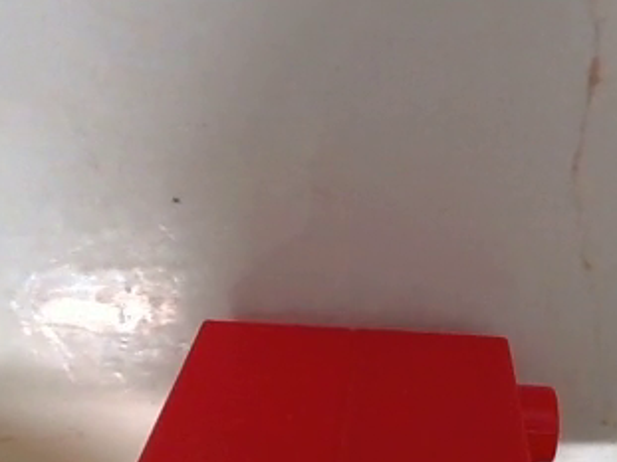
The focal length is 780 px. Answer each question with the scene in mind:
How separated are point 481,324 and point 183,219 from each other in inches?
1.58

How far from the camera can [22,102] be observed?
0.096 meters

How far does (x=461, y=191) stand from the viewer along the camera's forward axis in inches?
3.65

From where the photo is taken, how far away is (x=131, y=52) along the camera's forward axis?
92 millimetres

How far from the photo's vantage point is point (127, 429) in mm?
113

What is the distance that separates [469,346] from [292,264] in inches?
0.96

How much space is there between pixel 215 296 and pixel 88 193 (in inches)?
0.81

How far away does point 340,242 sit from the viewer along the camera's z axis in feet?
0.319

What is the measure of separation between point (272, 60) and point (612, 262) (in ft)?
0.155

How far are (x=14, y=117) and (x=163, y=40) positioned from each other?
0.071 ft

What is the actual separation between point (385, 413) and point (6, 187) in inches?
2.20

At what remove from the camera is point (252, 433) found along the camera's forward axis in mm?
79

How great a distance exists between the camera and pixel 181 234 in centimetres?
10.0

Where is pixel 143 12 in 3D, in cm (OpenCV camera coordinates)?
(-1.8, -2.4, 9.0)

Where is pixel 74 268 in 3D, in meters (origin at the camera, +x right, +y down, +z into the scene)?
(-0.031, 0.005, 0.104)

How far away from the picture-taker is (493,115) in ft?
0.291

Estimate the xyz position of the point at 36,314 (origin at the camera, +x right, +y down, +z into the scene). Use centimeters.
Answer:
(-3.7, 1.1, 10.8)

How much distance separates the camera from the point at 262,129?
9.3 centimetres
